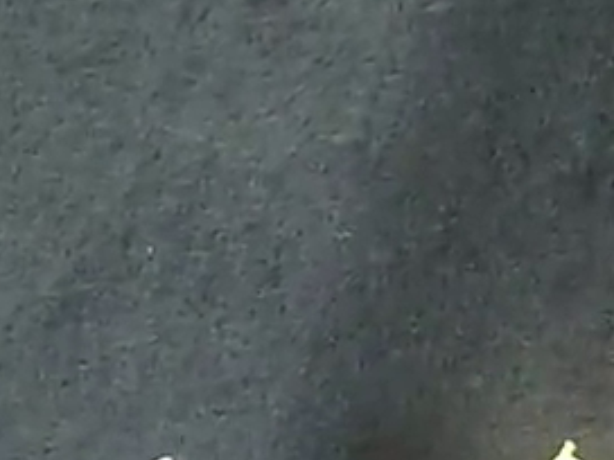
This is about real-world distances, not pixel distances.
As the crow flies, pixel column 102, row 179 to pixel column 143, row 289 is 0.02 m.
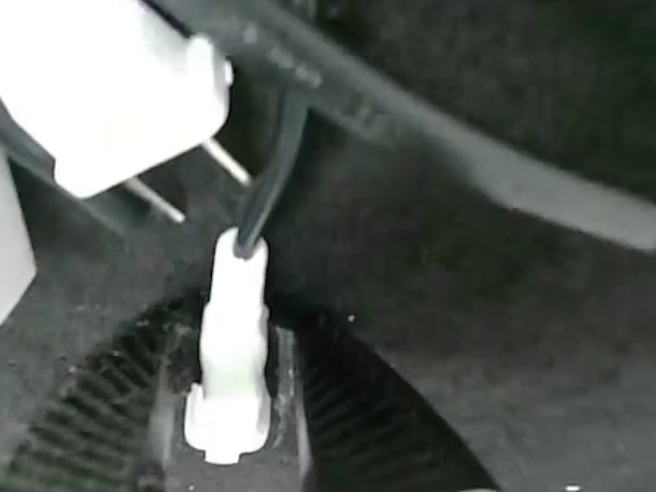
As the crow flies, pixel column 319, row 24 to pixel column 249, row 199 is 0.03 m.
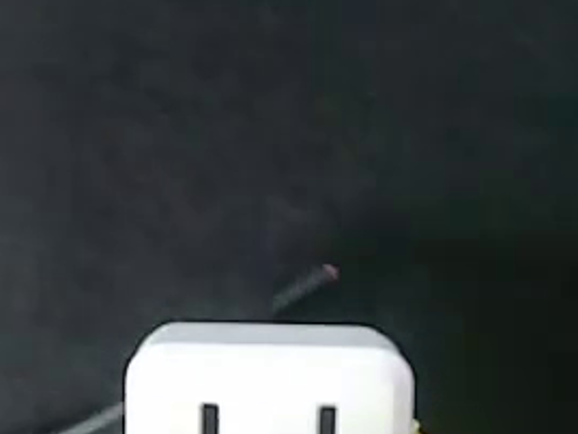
As the crow flies, pixel column 385, row 84 to pixel column 63, row 95 is 0.05 m.
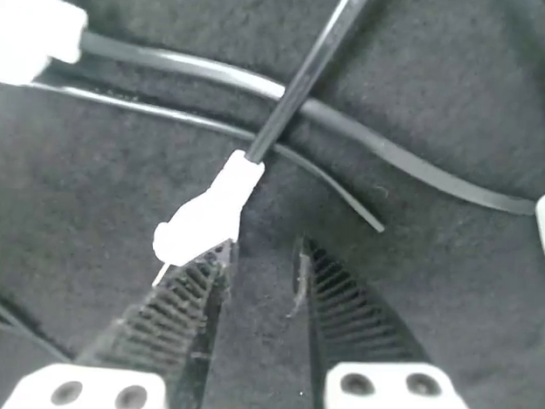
As the crow flies, pixel column 484, row 109 to pixel column 396, row 51 is 0.03 m.
